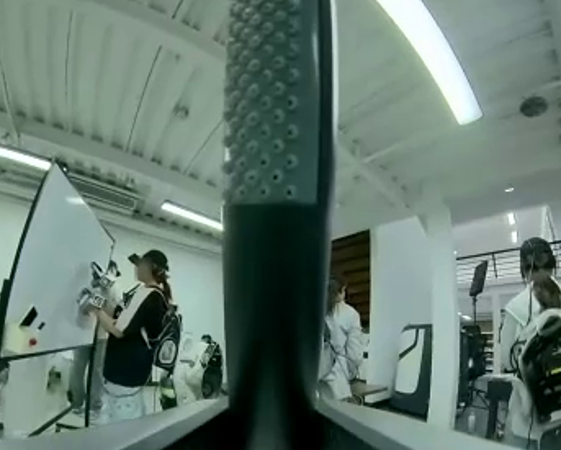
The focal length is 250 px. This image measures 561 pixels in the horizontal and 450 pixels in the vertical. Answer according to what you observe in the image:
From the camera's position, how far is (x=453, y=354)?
1726mm

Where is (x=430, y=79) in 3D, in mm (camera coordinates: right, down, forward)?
(1055, -1086, 1564)

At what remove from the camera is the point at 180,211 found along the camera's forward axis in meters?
3.04

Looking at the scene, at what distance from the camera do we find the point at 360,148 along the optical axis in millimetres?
2327

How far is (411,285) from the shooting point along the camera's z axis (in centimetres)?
302.7

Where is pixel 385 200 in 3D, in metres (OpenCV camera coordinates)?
(1.281, -0.332, 2.963)

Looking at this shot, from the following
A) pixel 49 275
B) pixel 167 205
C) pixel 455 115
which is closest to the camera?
pixel 49 275

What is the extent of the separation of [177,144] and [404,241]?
121.76 inches

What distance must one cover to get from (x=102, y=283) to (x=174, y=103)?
1.58m

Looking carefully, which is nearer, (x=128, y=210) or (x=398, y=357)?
(x=398, y=357)

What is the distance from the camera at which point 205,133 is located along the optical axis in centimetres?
235.4

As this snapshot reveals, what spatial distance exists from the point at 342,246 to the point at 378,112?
7.834 feet

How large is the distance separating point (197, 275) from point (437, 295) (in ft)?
11.74

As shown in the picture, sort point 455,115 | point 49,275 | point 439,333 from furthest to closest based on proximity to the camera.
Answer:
point 439,333, point 455,115, point 49,275

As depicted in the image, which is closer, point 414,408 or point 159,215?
point 414,408

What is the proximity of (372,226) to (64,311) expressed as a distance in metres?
3.17

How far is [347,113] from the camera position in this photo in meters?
2.00

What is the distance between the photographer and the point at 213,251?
13.987 feet

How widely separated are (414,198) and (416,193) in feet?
0.23

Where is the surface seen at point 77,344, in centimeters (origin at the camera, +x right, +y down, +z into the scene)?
(-135.0, 71.8, 121.0)

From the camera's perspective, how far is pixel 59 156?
250.7 centimetres

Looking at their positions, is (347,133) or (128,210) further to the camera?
(128,210)

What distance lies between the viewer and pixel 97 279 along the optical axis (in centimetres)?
134.0
